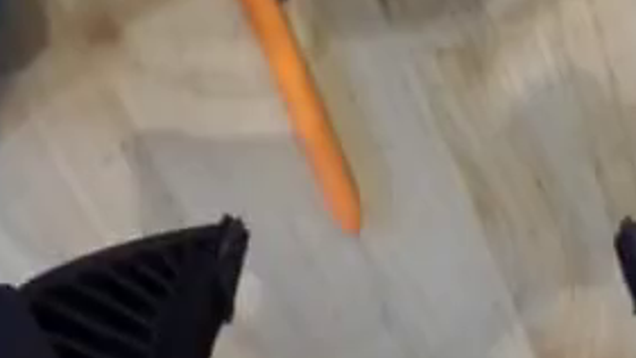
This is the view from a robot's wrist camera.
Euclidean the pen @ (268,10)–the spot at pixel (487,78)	8 cm.
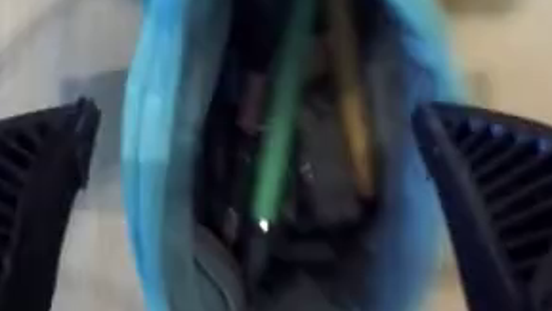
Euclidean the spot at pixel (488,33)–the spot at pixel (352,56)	7 cm.
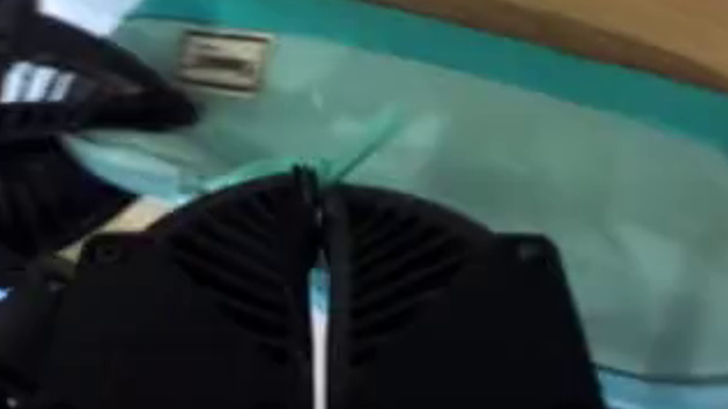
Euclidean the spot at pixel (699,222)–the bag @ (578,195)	3 cm.
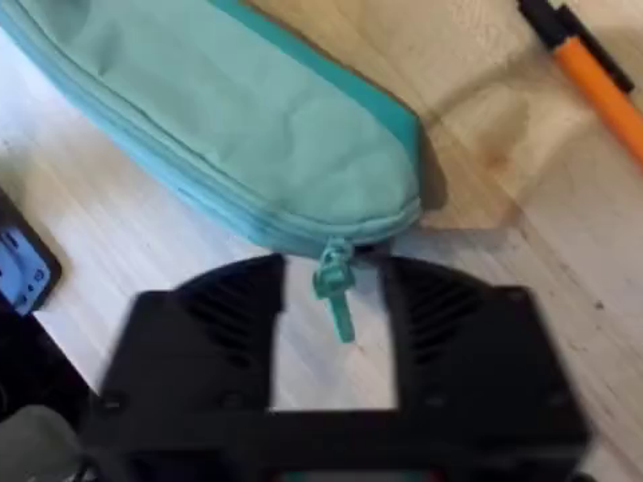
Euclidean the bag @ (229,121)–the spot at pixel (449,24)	11 cm.
